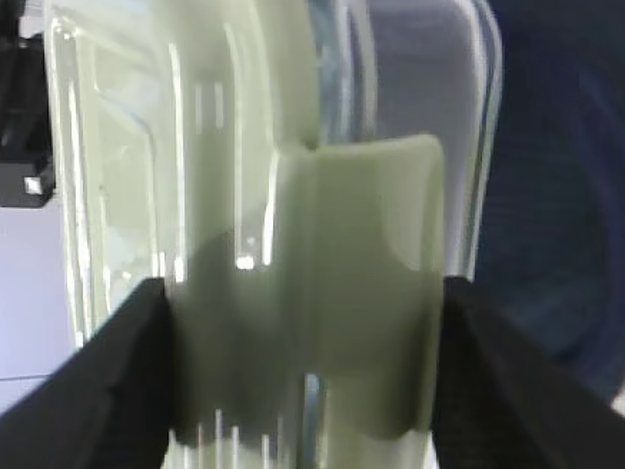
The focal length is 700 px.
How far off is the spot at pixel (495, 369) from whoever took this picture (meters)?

0.090

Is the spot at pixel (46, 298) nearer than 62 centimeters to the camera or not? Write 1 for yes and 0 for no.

0

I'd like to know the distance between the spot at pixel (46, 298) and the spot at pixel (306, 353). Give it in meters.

1.486

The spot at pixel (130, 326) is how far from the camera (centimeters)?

10.1

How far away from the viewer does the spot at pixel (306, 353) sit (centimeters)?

9.5

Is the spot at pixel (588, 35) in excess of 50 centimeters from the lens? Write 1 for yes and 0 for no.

0

